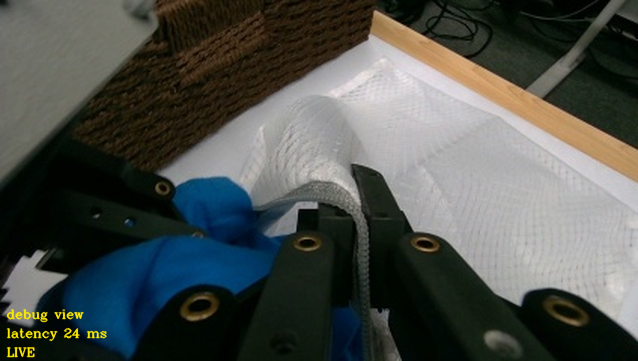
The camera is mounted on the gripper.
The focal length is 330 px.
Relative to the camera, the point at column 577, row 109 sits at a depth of 1.3 meters.
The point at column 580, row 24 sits 1.5 meters from the camera.
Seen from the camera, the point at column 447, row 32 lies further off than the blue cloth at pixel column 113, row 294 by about 1.4 meters.
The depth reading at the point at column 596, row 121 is 1.3 meters.
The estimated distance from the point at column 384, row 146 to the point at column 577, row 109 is 1.4 meters.
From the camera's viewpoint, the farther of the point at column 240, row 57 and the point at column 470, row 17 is the point at column 470, row 17.
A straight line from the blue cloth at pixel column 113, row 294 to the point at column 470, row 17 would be 1.9 meters long.
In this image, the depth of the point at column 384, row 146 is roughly 0.3 meters.
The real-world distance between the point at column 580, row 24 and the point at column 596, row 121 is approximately 0.6 meters.
